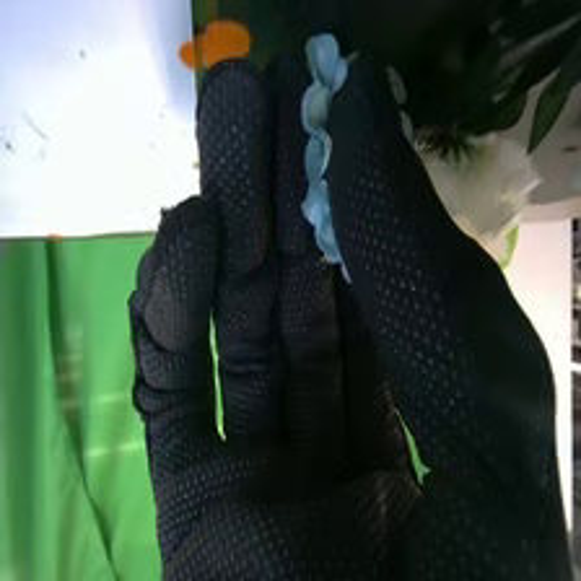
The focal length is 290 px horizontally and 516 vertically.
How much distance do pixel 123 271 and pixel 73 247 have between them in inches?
6.89

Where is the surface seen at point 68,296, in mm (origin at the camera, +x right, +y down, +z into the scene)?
(-840, 18, 1086)

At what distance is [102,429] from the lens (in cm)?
111.2

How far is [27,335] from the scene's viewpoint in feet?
3.416

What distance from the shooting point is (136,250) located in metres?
1.146

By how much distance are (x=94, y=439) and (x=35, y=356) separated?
0.857 feet

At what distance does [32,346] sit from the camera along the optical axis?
1044mm

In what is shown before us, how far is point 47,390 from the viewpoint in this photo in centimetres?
105.1

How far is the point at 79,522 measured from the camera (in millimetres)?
1100

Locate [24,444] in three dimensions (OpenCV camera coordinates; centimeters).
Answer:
(-96.1, 31.5, 104.1)

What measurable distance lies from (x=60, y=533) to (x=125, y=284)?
565mm

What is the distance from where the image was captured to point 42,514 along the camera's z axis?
3.472 ft

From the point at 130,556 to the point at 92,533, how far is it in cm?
15.1

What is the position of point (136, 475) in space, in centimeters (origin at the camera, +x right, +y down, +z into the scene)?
(-62.3, 41.9, 115.5)

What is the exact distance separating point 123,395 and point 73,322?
0.762 feet

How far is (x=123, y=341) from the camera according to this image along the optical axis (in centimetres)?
112.9

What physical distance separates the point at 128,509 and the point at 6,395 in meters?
0.470

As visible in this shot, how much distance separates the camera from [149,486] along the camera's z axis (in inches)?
46.10
